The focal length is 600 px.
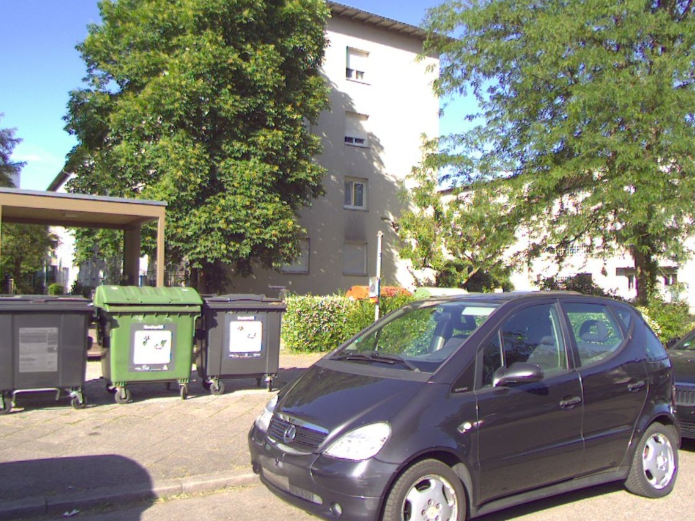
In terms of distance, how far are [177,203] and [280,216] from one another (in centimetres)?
505

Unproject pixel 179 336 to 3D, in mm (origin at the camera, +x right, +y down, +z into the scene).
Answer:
(-2194, 945, 7666)

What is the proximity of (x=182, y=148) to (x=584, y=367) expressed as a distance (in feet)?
48.5

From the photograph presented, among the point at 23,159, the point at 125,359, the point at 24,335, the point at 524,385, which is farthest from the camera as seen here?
the point at 23,159

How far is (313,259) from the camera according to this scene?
84.5ft

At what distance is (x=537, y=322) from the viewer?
4.95 metres

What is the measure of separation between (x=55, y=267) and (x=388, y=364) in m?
71.1

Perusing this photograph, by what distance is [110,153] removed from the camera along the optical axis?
58.7 ft

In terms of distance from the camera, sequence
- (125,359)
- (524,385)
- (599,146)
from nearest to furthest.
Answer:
(524,385)
(125,359)
(599,146)

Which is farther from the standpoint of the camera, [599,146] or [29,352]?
[599,146]

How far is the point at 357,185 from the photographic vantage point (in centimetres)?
2773

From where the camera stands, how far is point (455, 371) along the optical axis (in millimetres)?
3877

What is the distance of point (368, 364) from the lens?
13.7 ft

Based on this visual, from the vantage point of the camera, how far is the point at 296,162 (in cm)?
1971

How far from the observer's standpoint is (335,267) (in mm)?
26374

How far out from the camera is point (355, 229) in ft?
88.6

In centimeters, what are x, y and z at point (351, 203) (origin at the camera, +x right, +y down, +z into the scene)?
(16, -248, 2732)

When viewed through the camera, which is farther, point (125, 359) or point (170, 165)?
point (170, 165)

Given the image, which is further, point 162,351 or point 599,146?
point 599,146

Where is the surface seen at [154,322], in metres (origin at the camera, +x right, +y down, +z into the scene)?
(-2.45, 0.76, 7.46)

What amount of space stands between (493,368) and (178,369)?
191 inches

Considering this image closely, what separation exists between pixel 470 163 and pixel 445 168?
2.29ft

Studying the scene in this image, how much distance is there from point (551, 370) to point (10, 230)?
31.6 meters
